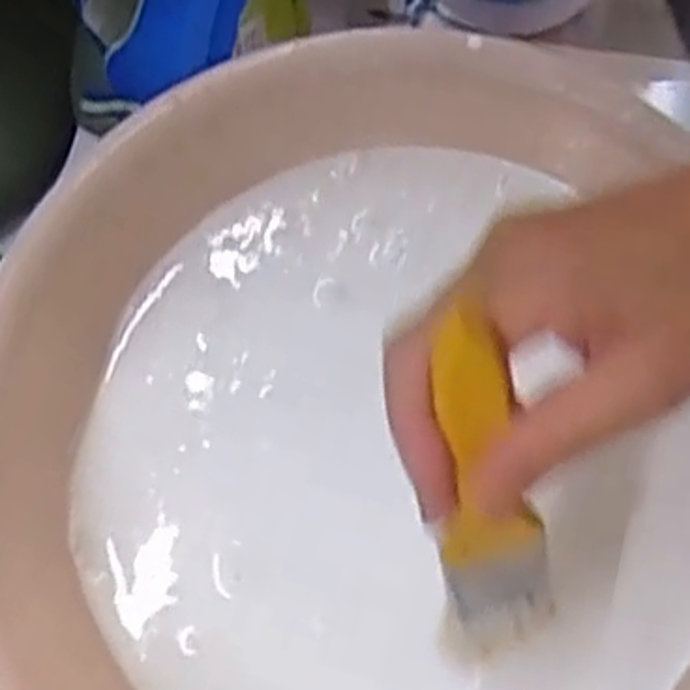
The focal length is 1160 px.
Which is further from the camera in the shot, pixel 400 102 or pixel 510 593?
pixel 400 102

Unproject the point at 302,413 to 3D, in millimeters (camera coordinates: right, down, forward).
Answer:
(-16, 27, 472)

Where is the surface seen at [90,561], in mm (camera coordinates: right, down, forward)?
(-96, 83, 470)

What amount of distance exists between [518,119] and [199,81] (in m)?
0.122

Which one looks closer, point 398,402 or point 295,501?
point 398,402

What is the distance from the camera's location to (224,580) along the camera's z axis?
0.465 meters

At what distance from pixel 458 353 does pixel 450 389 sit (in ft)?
0.038

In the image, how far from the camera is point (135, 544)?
1.547 feet

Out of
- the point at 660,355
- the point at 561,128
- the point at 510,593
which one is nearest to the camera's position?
the point at 660,355

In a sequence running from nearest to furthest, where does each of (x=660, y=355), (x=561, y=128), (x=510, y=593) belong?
1. (x=660, y=355)
2. (x=510, y=593)
3. (x=561, y=128)

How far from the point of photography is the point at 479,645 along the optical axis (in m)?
0.398

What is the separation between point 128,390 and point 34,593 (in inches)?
3.37

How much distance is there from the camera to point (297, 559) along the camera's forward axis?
464 millimetres

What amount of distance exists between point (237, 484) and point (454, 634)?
0.117 meters

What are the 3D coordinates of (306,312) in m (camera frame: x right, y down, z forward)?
(-0.015, -0.014, 0.480)

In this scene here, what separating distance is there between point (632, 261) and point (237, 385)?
0.685 feet

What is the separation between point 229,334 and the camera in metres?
0.483

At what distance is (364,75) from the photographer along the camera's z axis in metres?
0.452

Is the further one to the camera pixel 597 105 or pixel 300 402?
pixel 300 402

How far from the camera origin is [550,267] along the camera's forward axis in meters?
0.309

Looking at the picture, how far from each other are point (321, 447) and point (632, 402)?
0.179 m

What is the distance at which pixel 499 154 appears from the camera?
1.549 ft

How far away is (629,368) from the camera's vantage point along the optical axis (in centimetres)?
31.3
